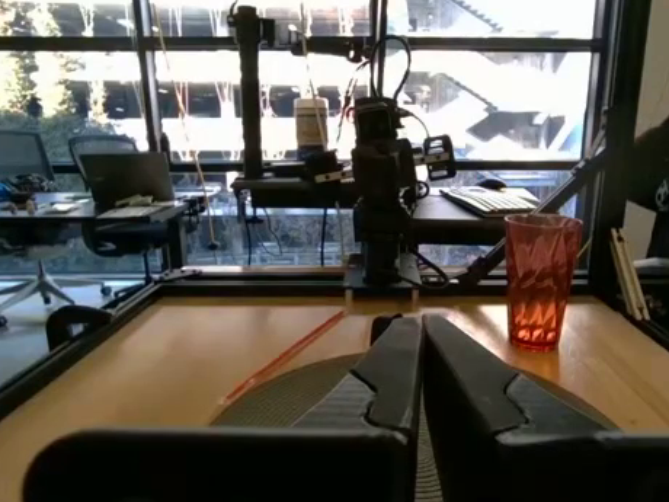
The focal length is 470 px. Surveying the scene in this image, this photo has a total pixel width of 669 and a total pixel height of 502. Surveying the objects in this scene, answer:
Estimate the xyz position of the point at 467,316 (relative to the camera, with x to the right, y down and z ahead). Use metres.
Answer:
(0.197, 0.097, 0.680)

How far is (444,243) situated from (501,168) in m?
2.278

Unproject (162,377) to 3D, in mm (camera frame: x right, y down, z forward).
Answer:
(-194, 144, 552)

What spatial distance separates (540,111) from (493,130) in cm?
32.9

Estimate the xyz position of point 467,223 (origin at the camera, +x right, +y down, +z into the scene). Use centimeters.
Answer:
(29.4, -6.1, 101.6)

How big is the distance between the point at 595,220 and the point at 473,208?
0.413 metres

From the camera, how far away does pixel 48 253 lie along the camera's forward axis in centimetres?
333.3

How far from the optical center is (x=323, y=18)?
9.822ft

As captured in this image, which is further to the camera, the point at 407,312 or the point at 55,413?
the point at 407,312

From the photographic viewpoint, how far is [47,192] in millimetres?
3242

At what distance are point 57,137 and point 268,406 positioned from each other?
3.536m

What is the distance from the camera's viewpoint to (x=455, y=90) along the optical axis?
10.062 feet

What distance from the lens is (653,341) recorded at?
1.891ft

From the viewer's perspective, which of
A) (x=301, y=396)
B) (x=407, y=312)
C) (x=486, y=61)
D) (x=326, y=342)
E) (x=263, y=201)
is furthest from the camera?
(x=486, y=61)

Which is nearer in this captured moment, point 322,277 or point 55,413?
point 55,413

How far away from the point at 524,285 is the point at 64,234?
307.9cm

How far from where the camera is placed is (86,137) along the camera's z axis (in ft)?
10.550

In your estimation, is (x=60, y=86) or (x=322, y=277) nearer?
(x=322, y=277)

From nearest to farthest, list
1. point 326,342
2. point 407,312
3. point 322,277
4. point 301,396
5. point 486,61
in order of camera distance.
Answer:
point 301,396 < point 326,342 < point 407,312 < point 322,277 < point 486,61

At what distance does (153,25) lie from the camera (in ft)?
10.315

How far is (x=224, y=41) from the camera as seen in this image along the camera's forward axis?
10.191 ft

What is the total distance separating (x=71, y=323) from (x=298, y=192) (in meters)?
0.620

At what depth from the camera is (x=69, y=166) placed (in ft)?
11.097
